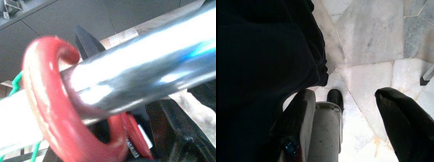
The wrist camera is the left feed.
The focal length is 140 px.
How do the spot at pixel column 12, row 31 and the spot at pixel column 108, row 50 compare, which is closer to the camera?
The spot at pixel column 108, row 50 is nearer.

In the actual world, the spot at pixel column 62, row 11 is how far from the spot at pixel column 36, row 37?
Estimated: 21.9cm.

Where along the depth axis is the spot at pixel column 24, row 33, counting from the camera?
Roughly 68.6cm.

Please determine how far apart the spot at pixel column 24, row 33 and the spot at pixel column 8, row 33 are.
I get 6.7cm.

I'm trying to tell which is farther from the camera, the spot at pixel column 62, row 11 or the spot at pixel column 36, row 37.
The spot at pixel column 36, row 37 is further away.

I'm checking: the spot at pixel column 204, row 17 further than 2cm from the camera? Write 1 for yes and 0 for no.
1

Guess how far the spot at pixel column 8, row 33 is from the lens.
That's 67.1cm.

